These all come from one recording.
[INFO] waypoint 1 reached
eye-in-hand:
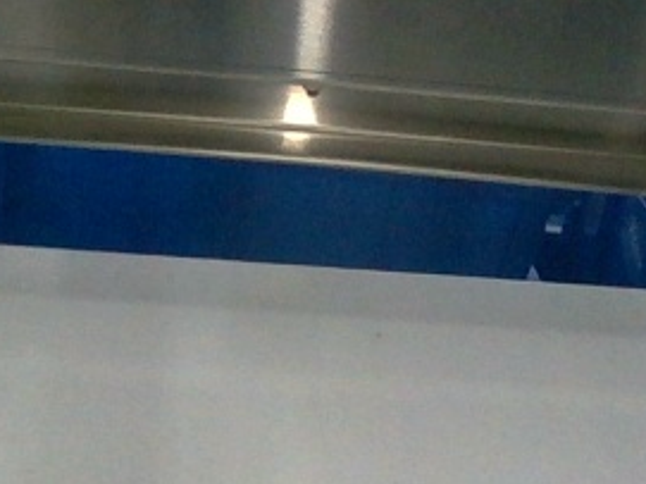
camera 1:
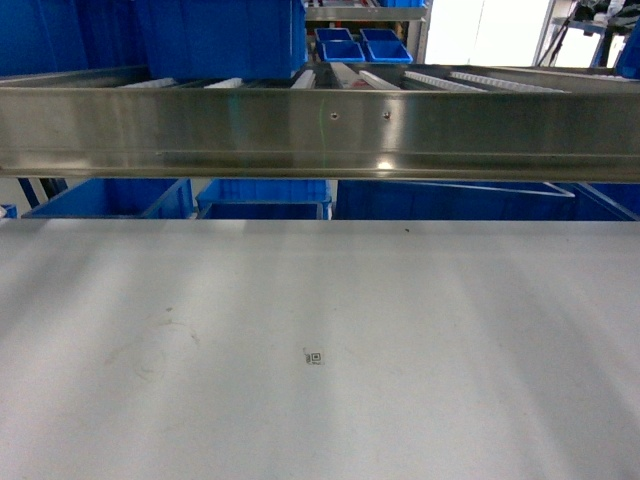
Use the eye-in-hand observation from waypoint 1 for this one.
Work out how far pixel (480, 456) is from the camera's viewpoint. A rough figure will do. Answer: 15in.
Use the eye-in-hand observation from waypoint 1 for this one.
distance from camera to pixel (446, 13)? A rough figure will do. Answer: 14in.
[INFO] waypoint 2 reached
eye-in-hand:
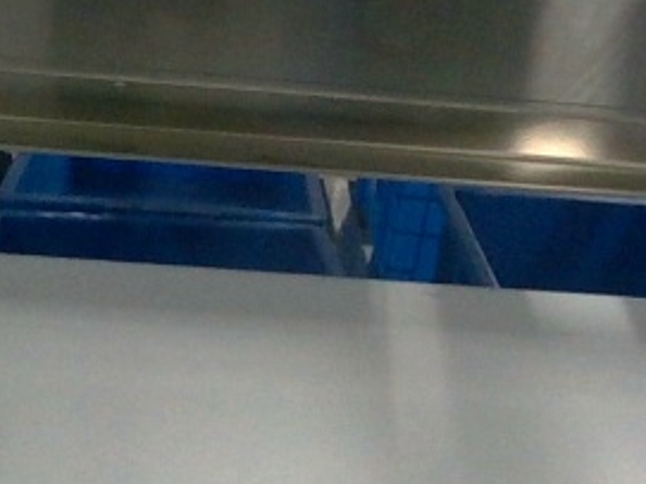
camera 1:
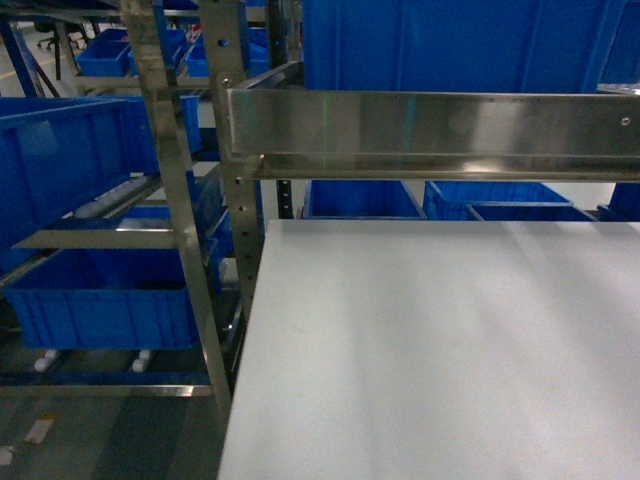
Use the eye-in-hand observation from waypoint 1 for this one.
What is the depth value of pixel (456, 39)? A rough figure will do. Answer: 14in.
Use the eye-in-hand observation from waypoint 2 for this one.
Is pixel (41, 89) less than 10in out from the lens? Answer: No.
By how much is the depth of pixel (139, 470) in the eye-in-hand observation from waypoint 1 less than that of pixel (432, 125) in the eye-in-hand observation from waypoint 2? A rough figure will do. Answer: 2in.
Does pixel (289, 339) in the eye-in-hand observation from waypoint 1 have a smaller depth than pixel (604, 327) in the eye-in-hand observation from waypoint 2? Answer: Yes.
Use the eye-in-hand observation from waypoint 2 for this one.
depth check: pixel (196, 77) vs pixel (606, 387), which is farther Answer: Pixel (606, 387).
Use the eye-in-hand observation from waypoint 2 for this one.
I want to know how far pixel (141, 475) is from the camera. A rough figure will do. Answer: 14in.
